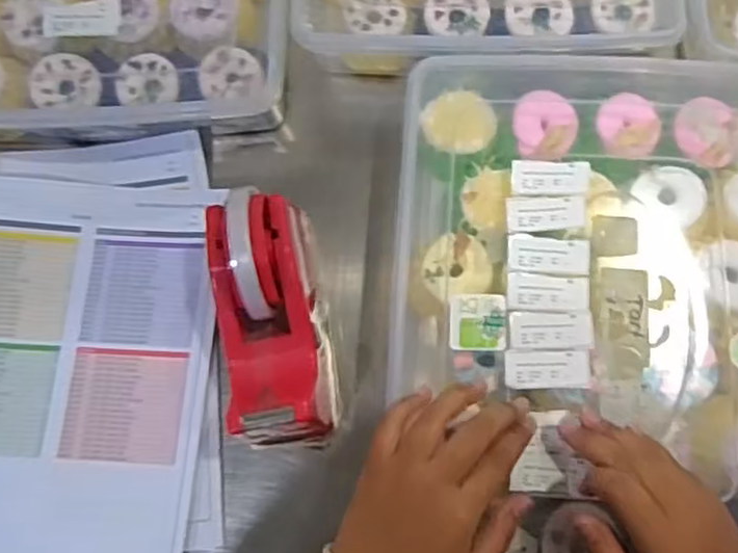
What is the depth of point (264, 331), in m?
0.444
